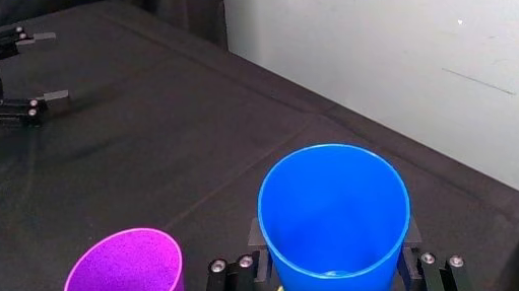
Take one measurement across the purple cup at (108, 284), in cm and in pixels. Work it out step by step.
Actual size ≈ 6.5 cm
Edge pixels: (64, 284), (184, 284)
Size in the image = 184 - 64 = 120 px
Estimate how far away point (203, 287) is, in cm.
30.9
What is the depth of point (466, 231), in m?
0.352
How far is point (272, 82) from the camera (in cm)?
55.3
